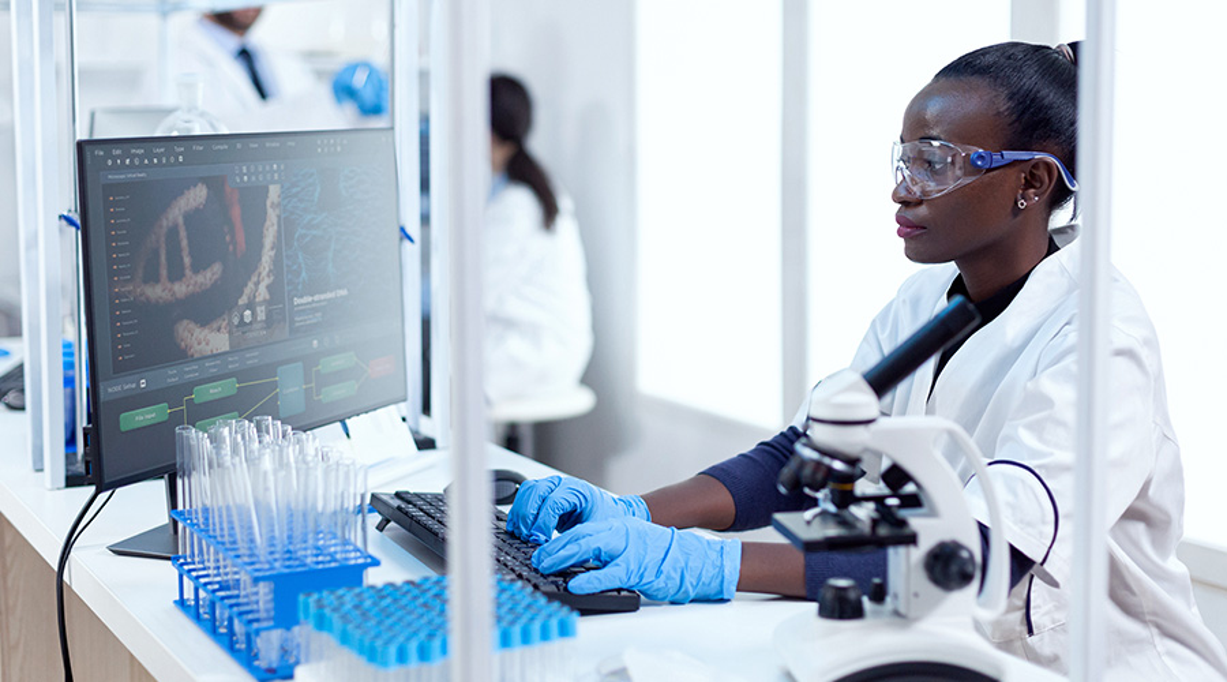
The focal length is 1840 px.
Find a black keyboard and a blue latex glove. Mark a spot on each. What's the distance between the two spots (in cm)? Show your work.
Black keyboard: at (505, 549), depth ~ 213.6 cm
Blue latex glove: at (645, 561), depth ~ 203.6 cm
Difference across the image ~ 16.1 cm
Depth difference = 213.6 - 203.6 = 10.0 cm
Distance = sqrt(difference across the image**2 + depth difference**2) = sqrt(16.1**2 + 10.0**2) = 19.0 cm
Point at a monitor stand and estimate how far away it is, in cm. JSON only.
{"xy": [154, 536], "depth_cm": 225.3}
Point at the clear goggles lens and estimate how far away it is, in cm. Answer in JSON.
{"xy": [955, 165], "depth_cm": 232.4}
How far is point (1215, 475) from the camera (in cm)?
297.0
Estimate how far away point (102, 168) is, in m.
2.114
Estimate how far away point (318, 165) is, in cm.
237.2
